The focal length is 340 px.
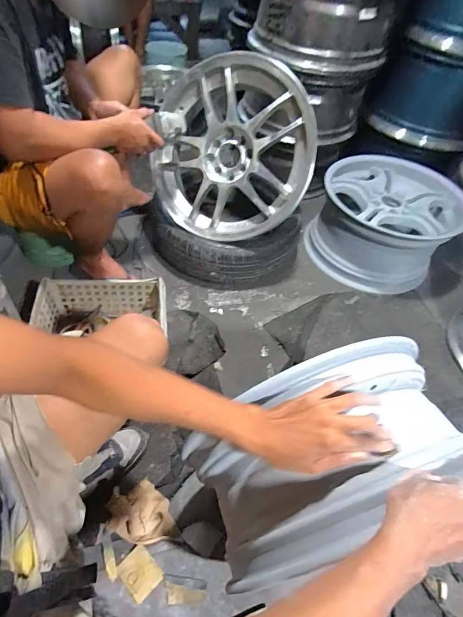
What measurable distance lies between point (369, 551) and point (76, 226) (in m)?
0.812

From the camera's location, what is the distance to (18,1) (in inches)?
28.01

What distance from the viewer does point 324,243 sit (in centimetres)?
123.9

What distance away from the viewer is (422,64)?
1.354m

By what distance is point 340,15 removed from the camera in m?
1.174

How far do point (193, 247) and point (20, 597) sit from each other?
907 millimetres

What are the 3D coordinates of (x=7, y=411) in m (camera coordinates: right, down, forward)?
(-0.316, 0.145, 0.443)

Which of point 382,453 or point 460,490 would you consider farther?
point 382,453

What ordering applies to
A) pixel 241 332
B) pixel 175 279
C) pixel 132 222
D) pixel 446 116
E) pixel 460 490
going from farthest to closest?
pixel 446 116
pixel 132 222
pixel 175 279
pixel 241 332
pixel 460 490

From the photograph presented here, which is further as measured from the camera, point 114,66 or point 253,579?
point 114,66

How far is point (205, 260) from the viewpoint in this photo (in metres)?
1.090

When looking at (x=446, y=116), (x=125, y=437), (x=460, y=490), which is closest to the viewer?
(x=460, y=490)

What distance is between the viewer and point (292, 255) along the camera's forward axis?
1.238 m

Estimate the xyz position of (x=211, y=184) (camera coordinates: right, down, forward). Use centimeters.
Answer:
(-6.8, -36.4, 106.4)

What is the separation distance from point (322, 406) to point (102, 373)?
0.259 m

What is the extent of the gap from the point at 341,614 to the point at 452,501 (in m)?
0.157

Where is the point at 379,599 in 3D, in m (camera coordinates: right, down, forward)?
(0.118, 0.235, 0.271)

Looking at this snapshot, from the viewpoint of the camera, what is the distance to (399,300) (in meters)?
1.209

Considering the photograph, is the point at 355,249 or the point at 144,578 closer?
the point at 144,578

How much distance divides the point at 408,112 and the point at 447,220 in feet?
1.661

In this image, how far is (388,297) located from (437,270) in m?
0.289

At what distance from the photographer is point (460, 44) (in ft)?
4.150

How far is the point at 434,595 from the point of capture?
68.1 cm
